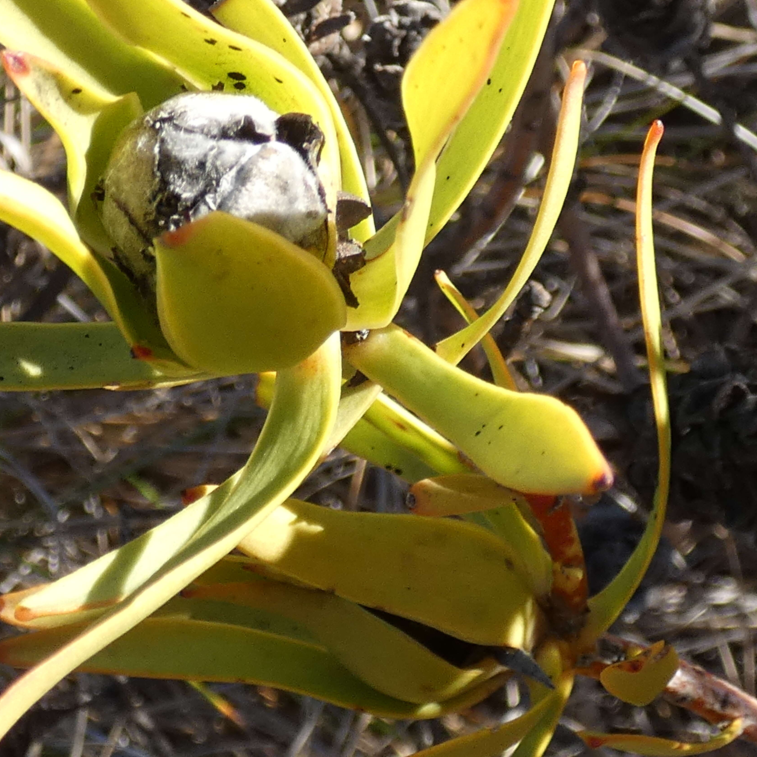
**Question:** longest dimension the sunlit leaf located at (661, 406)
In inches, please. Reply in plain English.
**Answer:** The estimated length of the sunlit leaf located at (661, 406) is 2.0 in.

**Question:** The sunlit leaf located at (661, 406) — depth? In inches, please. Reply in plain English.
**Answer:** Seen from the camera, the sunlit leaf located at (661, 406) lies at a depth of 6.1 in.

